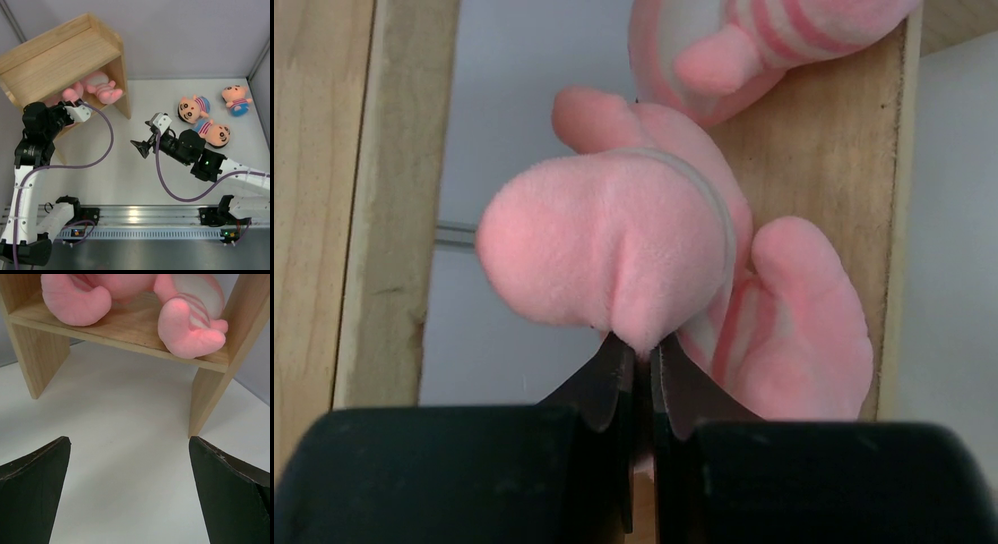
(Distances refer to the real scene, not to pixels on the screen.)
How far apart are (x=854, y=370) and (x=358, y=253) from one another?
179mm

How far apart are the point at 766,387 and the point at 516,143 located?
50.9 cm

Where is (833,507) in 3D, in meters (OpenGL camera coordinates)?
(0.013, -0.016, -0.029)

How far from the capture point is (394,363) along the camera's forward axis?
0.096 meters

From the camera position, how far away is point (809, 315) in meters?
0.186

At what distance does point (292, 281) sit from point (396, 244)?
19.3 cm

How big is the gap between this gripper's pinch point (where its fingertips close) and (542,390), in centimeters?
40.7

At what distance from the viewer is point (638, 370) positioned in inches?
4.31

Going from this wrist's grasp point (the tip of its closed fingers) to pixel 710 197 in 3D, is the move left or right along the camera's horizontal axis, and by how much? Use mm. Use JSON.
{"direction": "right", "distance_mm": 18}

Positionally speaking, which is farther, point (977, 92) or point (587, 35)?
point (587, 35)

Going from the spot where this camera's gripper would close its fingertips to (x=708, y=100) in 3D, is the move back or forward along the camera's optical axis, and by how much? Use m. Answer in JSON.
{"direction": "forward", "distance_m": 0.075}

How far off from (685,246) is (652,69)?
0.170 meters

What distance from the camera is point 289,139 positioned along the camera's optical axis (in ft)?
0.764

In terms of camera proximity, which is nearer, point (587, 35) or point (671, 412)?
point (671, 412)

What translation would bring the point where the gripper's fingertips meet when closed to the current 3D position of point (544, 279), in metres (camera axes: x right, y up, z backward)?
(-0.024, 0.018, 0.043)

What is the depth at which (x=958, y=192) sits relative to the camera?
0.376 meters

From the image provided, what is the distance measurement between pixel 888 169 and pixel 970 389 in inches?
9.89

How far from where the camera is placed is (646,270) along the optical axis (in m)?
0.107

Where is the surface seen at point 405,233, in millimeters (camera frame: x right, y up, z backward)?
(-52, 8, -96)

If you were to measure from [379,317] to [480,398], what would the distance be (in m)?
0.413

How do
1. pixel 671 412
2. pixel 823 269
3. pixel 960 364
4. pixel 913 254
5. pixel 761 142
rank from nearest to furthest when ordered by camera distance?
1. pixel 671 412
2. pixel 823 269
3. pixel 761 142
4. pixel 960 364
5. pixel 913 254

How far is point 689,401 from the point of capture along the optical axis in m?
0.079

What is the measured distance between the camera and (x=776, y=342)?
183 millimetres

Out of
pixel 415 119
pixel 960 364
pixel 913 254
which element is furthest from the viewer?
pixel 913 254

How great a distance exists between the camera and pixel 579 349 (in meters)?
0.595

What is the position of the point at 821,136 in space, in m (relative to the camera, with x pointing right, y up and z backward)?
(0.101, 0.076, -0.246)
